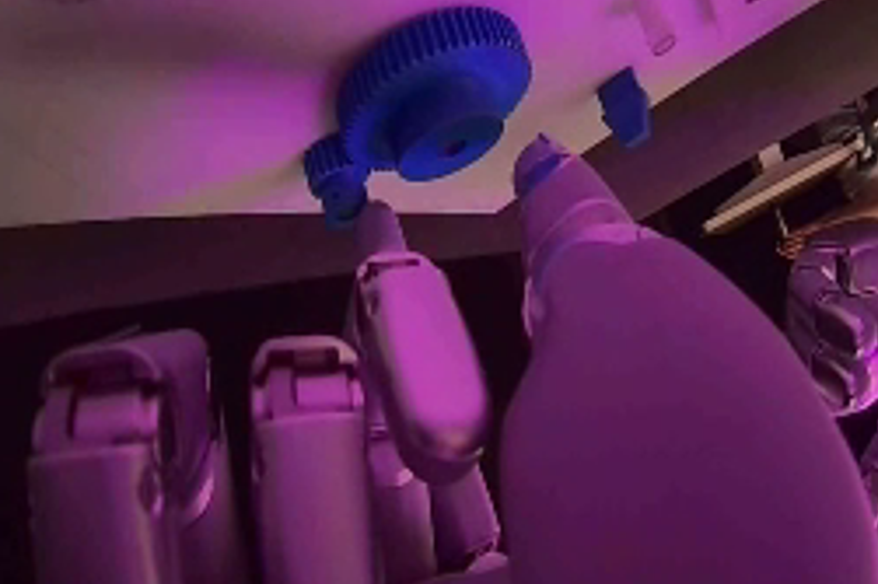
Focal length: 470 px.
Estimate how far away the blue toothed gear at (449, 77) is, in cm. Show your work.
Physical span ≈ 5.4 cm
Edge pixels: (364, 163), (510, 17)
Apparent span = √((510 − 364)² + (163 − 17)²) = 206 px
Distance = focal length × physical span / apparent span = 470 × 5.4 / 206 = 12.3 cm
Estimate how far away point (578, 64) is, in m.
0.170
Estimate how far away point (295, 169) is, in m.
0.150
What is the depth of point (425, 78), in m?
0.116
